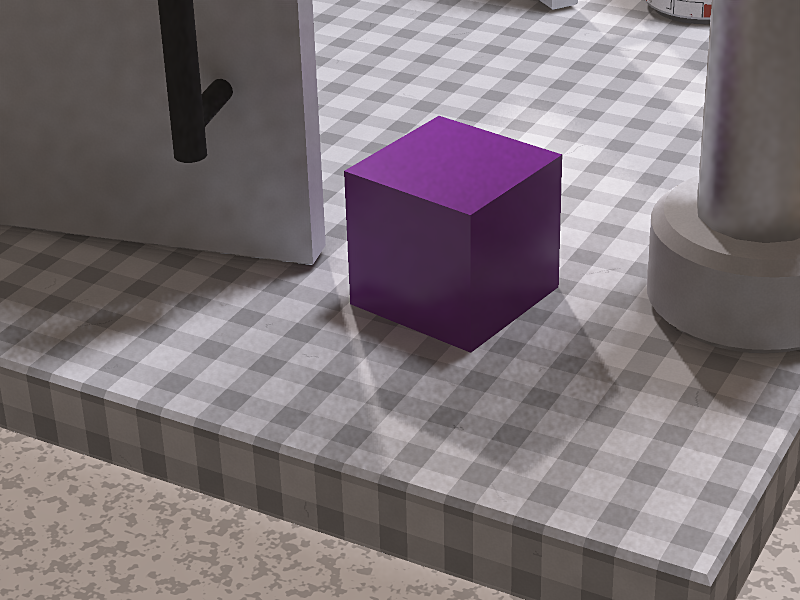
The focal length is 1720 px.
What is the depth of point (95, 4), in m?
0.576
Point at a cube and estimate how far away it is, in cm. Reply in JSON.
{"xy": [453, 231], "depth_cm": 54.1}
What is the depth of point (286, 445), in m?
0.520
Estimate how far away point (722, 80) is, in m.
0.528
